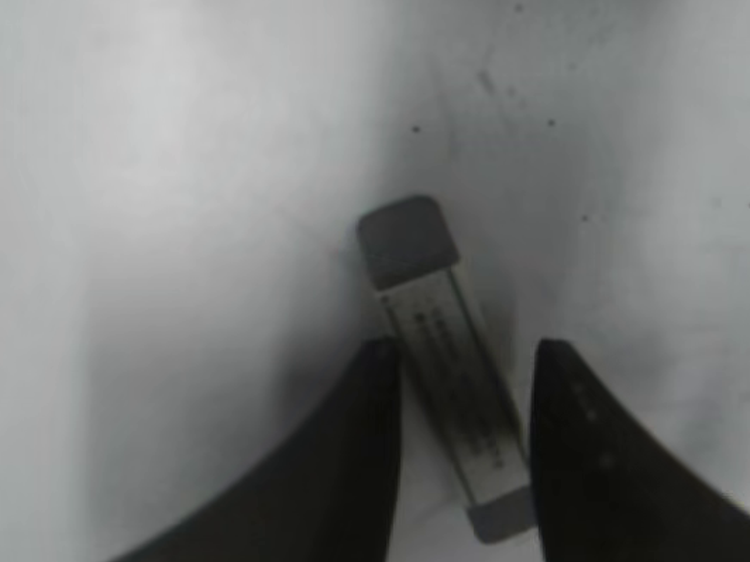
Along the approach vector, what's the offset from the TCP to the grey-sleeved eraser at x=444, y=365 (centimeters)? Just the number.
0.8
